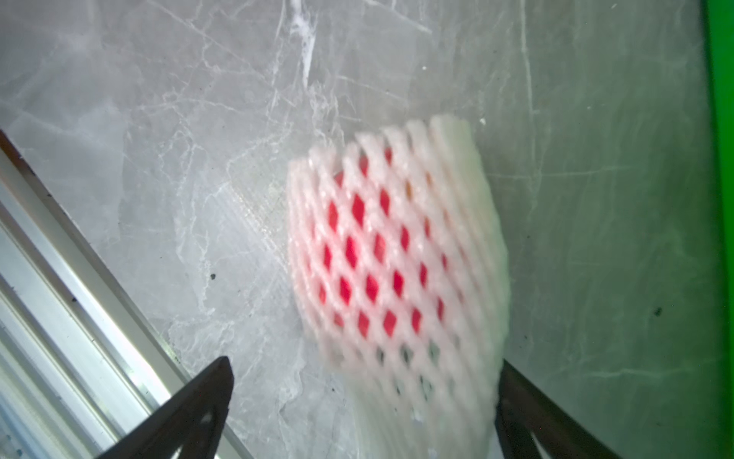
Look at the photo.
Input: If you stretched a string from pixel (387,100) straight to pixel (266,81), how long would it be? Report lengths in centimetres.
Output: ~6.2 centimetres
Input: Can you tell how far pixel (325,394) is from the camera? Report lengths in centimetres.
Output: It's 14.2 centimetres away.
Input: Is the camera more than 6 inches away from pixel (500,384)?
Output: No
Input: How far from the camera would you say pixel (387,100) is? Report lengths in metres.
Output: 0.126 metres, roughly.
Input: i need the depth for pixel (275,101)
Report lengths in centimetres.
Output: 13.1 centimetres.
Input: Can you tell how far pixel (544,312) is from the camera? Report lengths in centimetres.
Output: It's about 12.9 centimetres away.
